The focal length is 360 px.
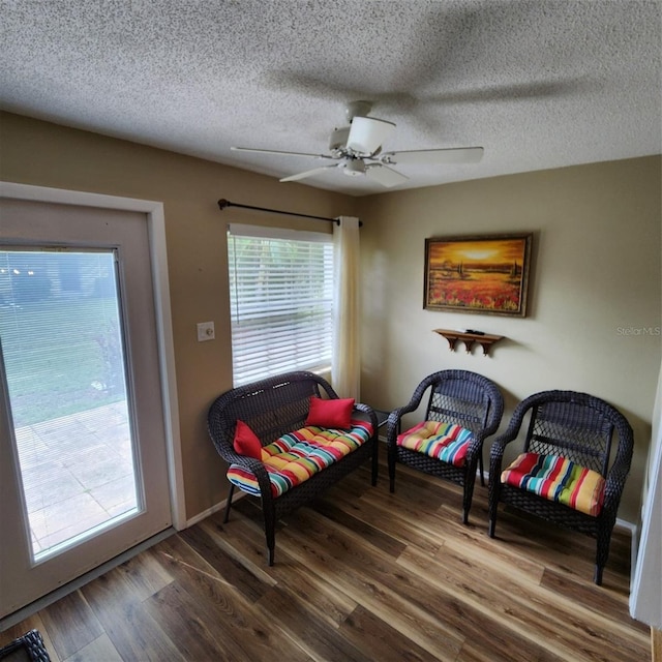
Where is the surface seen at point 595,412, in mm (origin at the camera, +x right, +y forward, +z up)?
(1844, 2518, -567)

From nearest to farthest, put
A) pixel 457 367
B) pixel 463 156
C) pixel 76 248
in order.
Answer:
pixel 463 156
pixel 76 248
pixel 457 367

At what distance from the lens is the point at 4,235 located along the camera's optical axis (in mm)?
1691

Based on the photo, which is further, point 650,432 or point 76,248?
point 650,432

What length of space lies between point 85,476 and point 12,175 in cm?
161

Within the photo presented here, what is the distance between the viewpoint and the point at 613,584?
2029 mm

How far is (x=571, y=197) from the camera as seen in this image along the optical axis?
8.29 feet

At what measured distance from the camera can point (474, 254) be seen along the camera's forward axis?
2.95m

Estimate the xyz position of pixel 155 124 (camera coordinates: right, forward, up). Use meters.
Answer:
(-0.88, 1.81, 1.04)

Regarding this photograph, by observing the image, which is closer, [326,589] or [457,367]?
[326,589]

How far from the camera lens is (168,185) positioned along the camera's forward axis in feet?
7.30

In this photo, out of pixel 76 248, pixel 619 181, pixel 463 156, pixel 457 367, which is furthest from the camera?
pixel 457 367

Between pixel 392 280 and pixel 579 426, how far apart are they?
1891 mm

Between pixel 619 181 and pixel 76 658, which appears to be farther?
pixel 619 181

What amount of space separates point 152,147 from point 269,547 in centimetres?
247

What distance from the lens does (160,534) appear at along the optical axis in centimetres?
242

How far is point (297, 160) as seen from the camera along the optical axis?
2406 millimetres

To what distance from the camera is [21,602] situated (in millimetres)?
1870

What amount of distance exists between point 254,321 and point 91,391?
1195mm

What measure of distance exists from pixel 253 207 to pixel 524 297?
2.16 m

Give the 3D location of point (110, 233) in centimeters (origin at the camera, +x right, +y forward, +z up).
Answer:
(-124, 203, 55)

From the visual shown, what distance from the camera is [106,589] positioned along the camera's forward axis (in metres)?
2.01

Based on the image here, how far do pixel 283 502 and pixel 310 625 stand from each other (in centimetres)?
61
